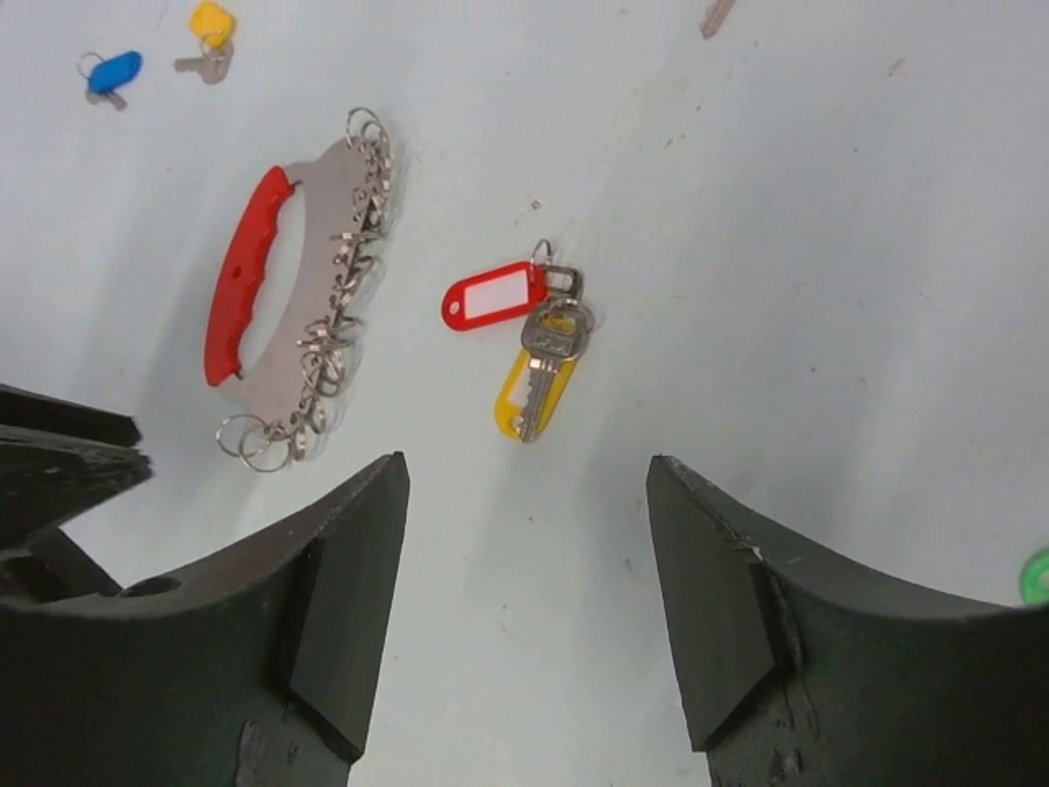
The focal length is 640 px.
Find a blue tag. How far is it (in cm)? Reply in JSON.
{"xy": [115, 72], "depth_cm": 41.7}
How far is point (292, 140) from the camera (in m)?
0.333
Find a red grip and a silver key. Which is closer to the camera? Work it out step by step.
Red grip: pixel (241, 274), depth ≈ 32.3 cm
Silver key: pixel (554, 335), depth ≈ 24.0 cm
Comparison: 24.0 < 32.3
Closer to the camera: silver key
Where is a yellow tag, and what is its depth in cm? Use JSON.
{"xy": [515, 389], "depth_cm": 24.5}
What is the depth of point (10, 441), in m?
0.216
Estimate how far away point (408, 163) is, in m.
0.295
